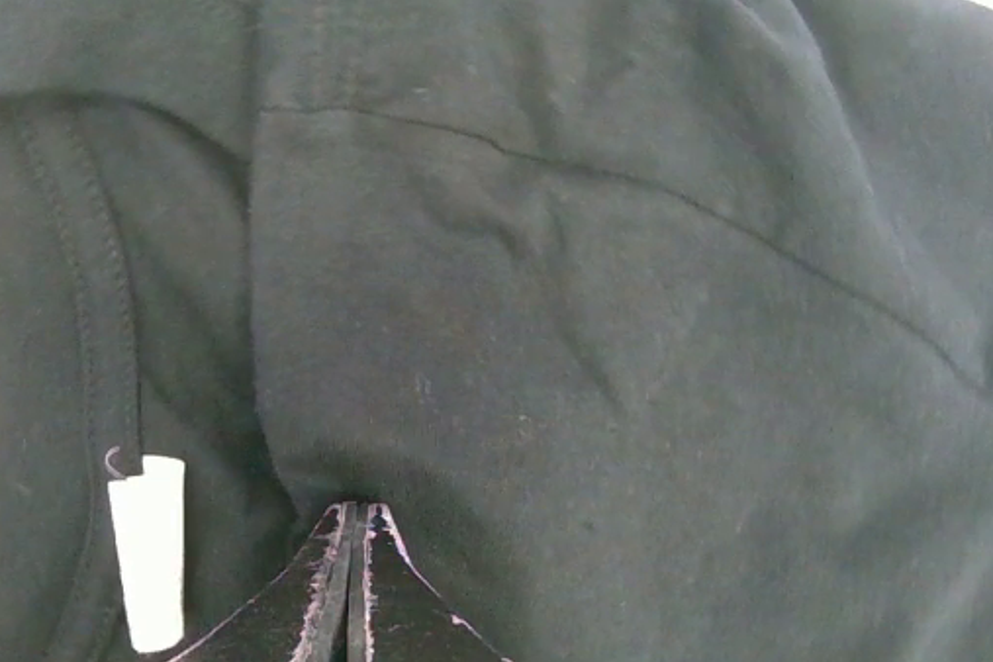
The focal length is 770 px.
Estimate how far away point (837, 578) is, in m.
0.18
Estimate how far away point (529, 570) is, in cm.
15.6
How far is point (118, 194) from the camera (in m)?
0.13
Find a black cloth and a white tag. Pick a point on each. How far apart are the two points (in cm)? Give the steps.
Black cloth: at (582, 241), depth ≈ 15.9 cm
White tag: at (147, 502), depth ≈ 13.2 cm
Difference in the image plane ≈ 9.6 cm
Depth difference = 15.9 - 13.2 = 2.7 cm
Straight-line distance = sqrt(difference in the image plane^2 + depth difference^2) = sqrt(9.6^2 + 2.7^2) = 10.0 cm
